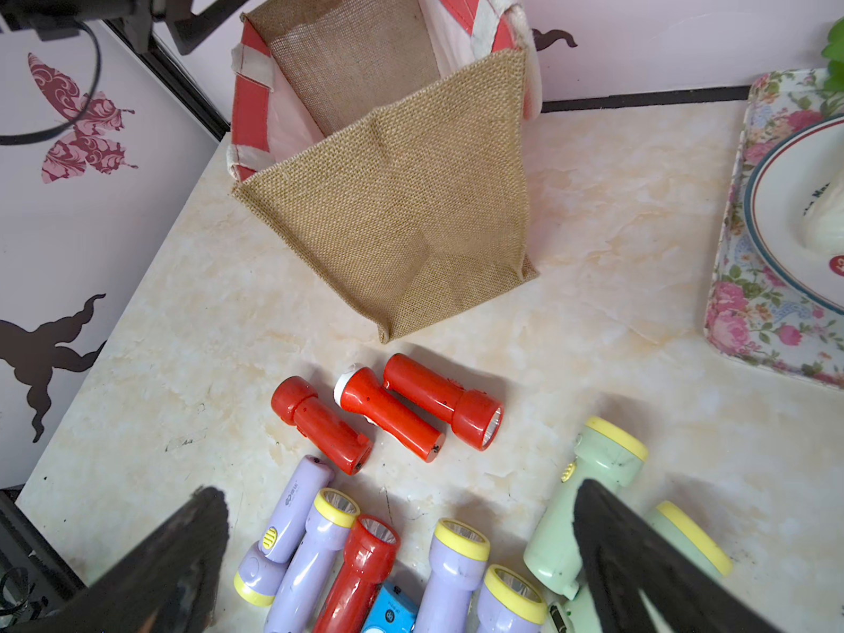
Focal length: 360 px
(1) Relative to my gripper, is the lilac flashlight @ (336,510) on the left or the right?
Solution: Left
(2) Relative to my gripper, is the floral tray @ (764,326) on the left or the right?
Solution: Right
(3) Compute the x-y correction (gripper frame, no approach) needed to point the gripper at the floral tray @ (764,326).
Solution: Right: 30.4 centimeters, down: 6.2 centimeters
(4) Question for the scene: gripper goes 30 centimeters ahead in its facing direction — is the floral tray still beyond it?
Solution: Nope
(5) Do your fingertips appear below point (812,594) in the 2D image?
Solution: Nope
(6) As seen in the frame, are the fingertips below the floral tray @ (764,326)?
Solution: Yep
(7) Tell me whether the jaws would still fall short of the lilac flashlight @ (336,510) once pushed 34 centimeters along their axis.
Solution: Nope
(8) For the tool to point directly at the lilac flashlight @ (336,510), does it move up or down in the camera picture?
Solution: Down
